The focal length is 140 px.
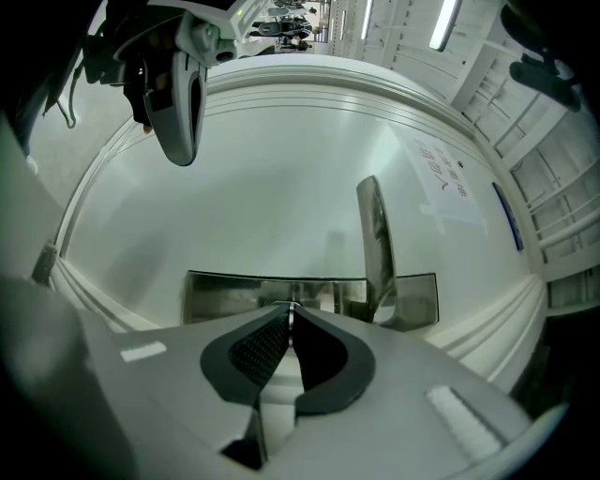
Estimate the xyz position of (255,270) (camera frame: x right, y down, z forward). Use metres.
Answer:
(-0.049, 0.038, 0.155)

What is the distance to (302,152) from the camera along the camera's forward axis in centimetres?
22.8

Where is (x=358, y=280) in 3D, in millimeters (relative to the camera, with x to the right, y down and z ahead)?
(68, 50, 150)

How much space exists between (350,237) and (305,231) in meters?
0.057

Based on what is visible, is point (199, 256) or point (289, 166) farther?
point (289, 166)

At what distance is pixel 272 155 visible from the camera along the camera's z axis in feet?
0.738

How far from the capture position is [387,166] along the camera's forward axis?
22.3cm

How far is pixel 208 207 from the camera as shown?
0.610 ft

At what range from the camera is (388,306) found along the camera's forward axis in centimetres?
8.3

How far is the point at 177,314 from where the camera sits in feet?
0.427

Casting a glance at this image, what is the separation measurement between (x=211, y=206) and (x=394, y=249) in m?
0.263

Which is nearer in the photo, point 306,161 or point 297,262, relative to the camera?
point 297,262

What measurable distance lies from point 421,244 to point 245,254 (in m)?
0.245

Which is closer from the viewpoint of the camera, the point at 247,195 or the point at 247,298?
the point at 247,298

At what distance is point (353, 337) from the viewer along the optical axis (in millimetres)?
63

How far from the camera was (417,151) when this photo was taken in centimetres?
25.3

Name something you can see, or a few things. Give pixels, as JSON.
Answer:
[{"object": "key", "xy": [292, 314]}]

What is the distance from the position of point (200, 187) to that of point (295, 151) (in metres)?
0.176
